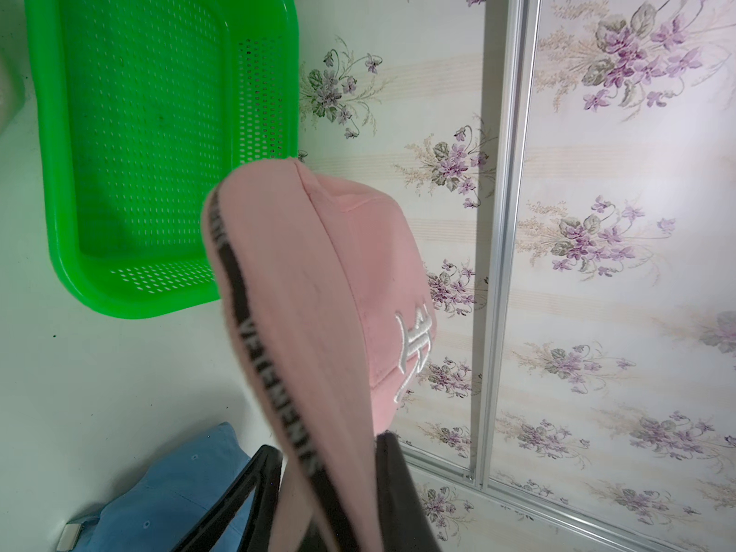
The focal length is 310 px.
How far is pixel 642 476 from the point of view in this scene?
2.009ft

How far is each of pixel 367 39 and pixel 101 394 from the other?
519 millimetres

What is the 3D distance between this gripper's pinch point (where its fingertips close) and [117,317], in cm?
27.7

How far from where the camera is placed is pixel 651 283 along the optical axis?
42.9 centimetres

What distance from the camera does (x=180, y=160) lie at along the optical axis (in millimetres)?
386

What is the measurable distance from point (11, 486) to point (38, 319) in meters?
0.15

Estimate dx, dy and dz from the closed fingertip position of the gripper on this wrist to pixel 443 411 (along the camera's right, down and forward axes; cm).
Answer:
(18.7, 26.3, 67.3)

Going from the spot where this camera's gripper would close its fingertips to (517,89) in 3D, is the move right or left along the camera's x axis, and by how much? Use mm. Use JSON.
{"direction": "right", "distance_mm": 164}

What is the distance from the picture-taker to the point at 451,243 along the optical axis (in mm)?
527

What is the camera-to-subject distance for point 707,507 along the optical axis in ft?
1.92

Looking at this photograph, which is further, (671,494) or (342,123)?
(671,494)

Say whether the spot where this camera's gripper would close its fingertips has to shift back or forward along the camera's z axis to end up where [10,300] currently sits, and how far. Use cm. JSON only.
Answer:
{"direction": "forward", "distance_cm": 17.9}

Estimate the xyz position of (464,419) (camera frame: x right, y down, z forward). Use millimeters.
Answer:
(234, 327, 754)

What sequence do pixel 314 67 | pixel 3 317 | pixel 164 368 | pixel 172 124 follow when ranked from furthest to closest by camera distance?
pixel 314 67, pixel 164 368, pixel 172 124, pixel 3 317

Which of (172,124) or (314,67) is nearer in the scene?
(172,124)

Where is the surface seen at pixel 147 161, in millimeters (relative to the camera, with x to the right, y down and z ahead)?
(-250, -122, 354)

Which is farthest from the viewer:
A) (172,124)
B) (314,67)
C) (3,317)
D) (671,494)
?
(671,494)

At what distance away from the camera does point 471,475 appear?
83.0 cm

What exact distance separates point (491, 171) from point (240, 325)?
45.4 cm

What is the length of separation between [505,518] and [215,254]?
3.246ft

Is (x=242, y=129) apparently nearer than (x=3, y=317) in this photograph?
No

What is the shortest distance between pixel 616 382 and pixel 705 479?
0.25 m

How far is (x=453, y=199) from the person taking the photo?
1.592 ft

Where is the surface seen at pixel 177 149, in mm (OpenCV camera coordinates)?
(-234, -146, 381)

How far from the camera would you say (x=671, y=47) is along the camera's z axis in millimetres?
306

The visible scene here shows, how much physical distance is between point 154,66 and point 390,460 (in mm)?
449

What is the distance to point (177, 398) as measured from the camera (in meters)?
0.43
